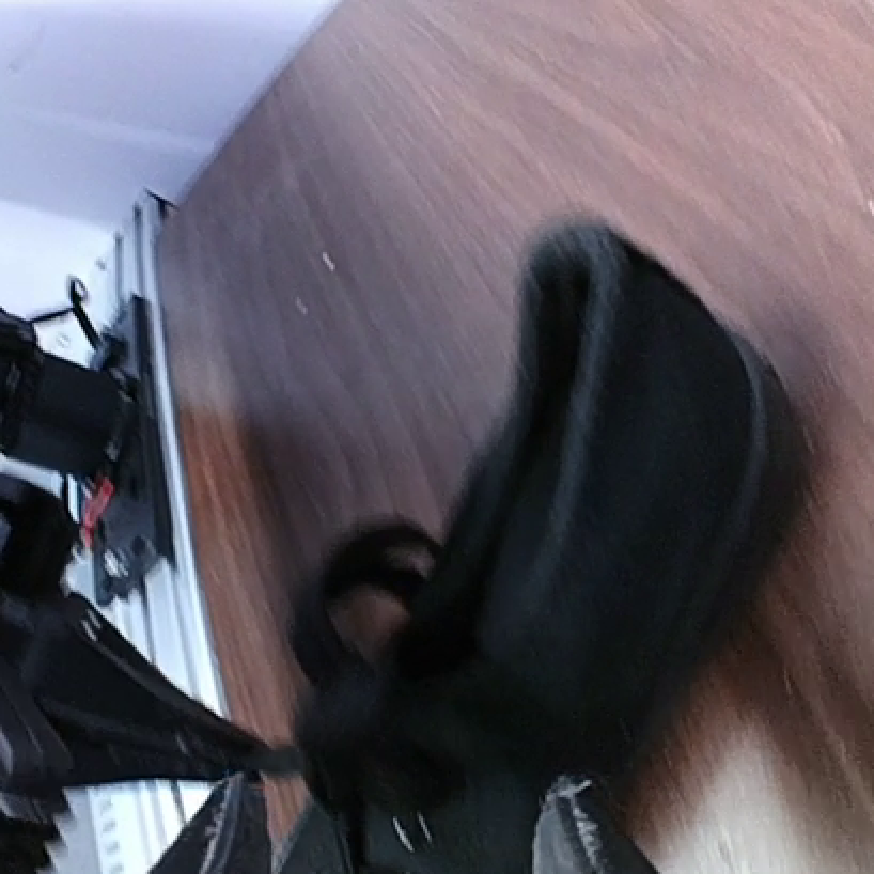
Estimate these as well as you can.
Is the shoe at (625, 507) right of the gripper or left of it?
For the shoe at (625, 507), it's right.
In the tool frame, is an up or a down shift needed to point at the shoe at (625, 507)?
It's up.
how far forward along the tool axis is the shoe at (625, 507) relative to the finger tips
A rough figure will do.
The shoe at (625, 507) is 4 centimeters ahead.
